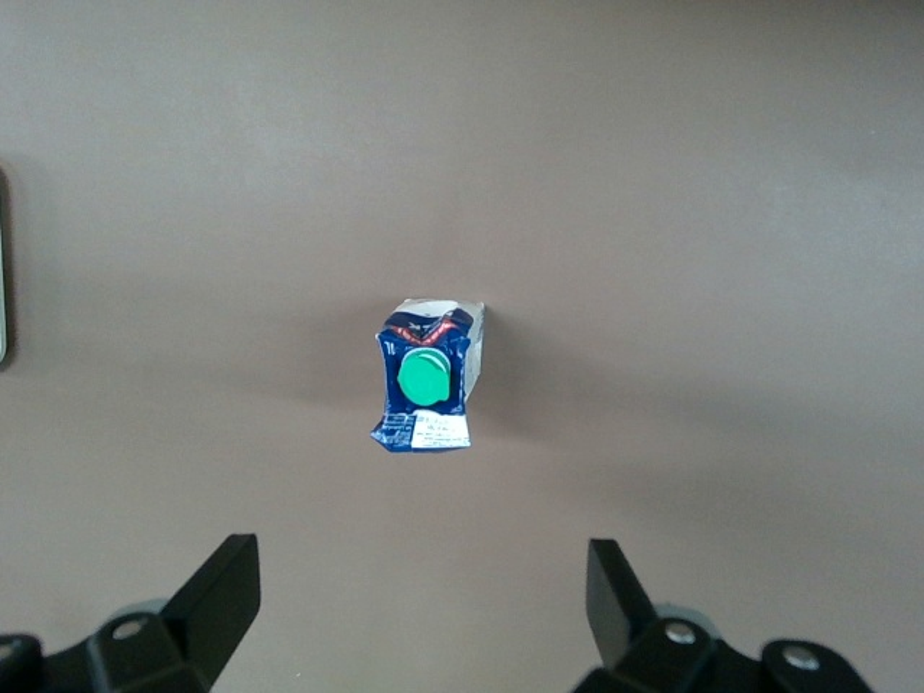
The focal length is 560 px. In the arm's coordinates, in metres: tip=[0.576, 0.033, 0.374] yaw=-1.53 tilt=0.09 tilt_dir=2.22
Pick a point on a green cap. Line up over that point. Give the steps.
Green cap: pixel (425, 367)
Spot straight below the gripper: (466, 397)
Error right in the image ≈ -0.023 m
Error up in the image ≈ 0.020 m
Image right, in the arm's axes = (cos(yaw), sin(yaw)) = (cos(-1.53), sin(-1.53)) = (0.041, -0.999)
Image up, in the arm's axes = (-sin(yaw), cos(yaw)) = (0.999, 0.041)
Move = error right × image right + error up × image up = -0.023 × (0.041, -0.999) + 0.020 × (0.999, 0.041) = (0.019, 0.024) m
Goal = tip + move = (0.576, 0.033) + (0.019, 0.024) = (0.595, 0.057) m
Distance to move = √(0.019² + 0.024²) = 0.031 m
Already lined up (within 0.02 m)? 0.031 ≥ 0.02, so no
